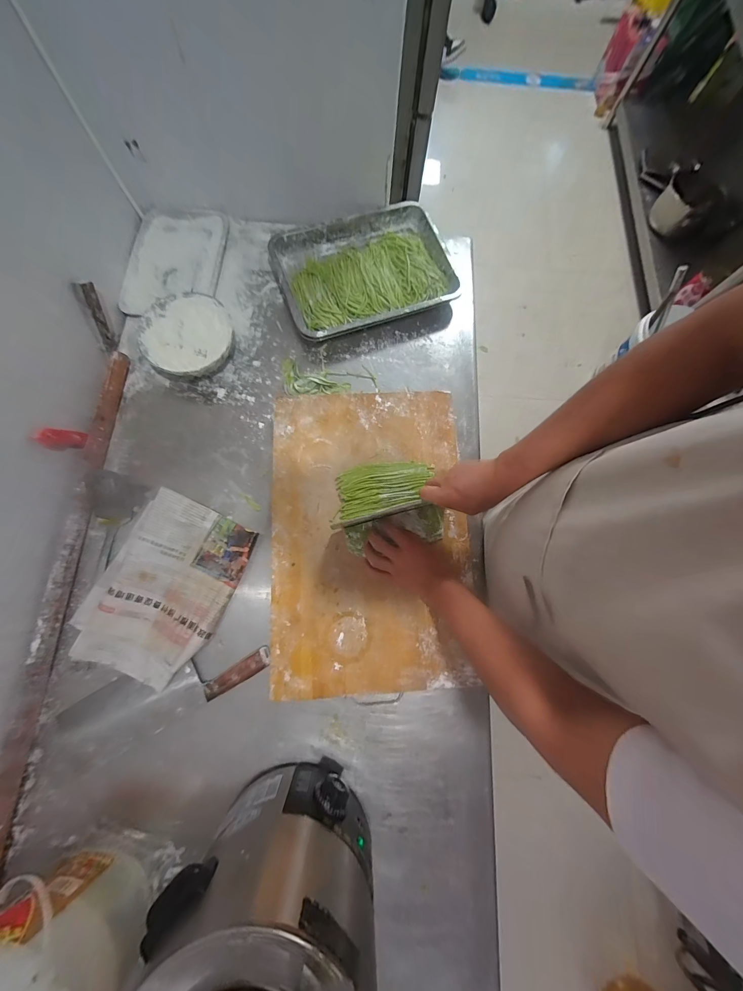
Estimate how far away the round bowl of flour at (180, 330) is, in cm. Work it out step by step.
Opposite edges: (138, 336), (234, 336)
Real size ≈ 19.9 cm
Apparent size = 234 − 138 = 96 px
Focal length ≈ 330 px
Distance from the camera = focal length × real size / apparent size = 330 × 19.9 / 96 = 68.4 cm
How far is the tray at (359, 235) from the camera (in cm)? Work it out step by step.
Opposite edges: (280, 293), (443, 244)
Real size ≈ 38.7 cm
Apparent size = √((443 − 280)² + (293 − 244)²) = 170 px
Distance from the camera = focal length × real size / apparent size = 330 × 38.7 / 170 = 75.1 cm
